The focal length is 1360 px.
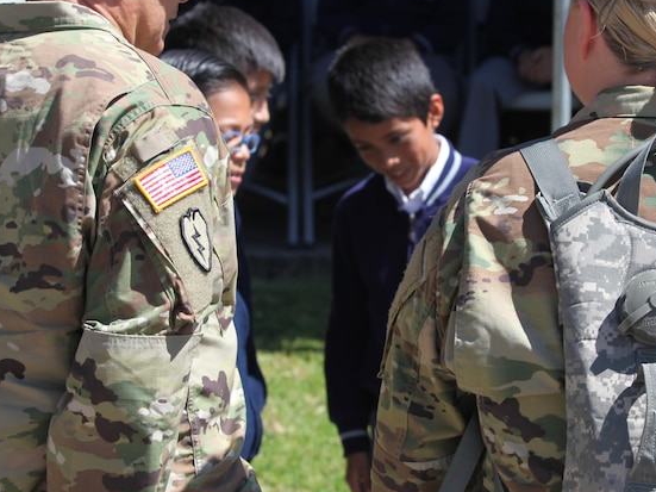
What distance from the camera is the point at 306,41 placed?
719 cm

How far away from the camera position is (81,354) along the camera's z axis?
76.2 inches

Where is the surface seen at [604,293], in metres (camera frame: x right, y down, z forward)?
(0.36, 0.06, 1.74)

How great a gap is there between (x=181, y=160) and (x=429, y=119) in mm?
1257

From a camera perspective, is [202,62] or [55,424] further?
[202,62]

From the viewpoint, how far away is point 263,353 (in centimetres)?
570

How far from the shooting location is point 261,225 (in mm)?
7683

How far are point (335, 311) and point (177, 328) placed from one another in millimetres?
1246

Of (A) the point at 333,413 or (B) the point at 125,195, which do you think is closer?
(B) the point at 125,195

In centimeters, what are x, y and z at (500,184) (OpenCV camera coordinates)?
(24, -9, 185)

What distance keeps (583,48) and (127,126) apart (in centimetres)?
66

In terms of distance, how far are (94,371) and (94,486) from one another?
0.17m

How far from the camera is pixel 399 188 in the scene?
10.2 feet

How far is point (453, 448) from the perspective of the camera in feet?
6.49

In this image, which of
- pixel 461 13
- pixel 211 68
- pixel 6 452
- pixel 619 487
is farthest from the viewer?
pixel 461 13

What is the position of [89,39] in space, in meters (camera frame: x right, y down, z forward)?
(-0.36, -0.31, 2.07)

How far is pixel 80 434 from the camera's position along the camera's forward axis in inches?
76.6

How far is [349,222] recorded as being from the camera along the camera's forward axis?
314cm

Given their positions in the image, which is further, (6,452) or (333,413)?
(333,413)

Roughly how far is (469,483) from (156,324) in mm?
506

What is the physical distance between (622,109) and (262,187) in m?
5.36

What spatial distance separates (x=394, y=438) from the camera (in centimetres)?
199

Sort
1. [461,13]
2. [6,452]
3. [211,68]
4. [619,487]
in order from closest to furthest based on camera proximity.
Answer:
[619,487], [6,452], [211,68], [461,13]
